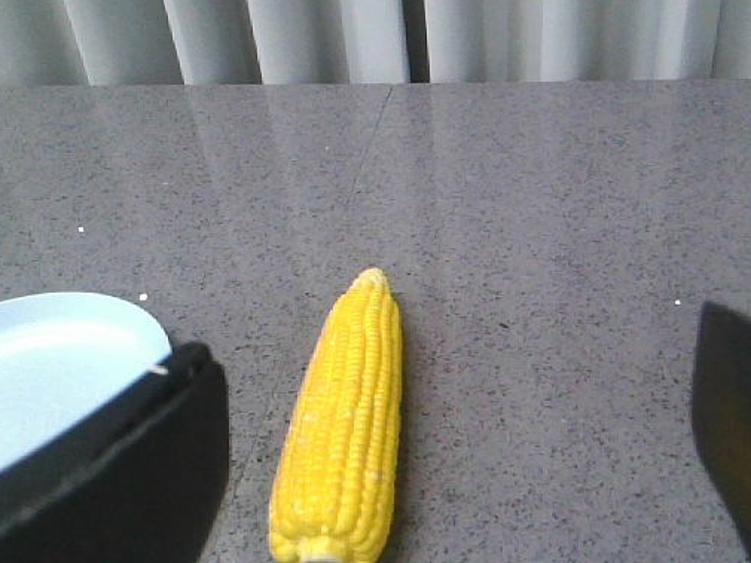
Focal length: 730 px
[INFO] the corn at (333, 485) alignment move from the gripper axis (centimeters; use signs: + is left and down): [+5, +14]
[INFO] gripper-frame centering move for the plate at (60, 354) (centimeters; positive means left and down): [+23, +17]
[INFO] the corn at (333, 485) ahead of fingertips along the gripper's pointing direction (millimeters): 137
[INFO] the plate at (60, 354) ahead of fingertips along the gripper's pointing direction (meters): 0.27
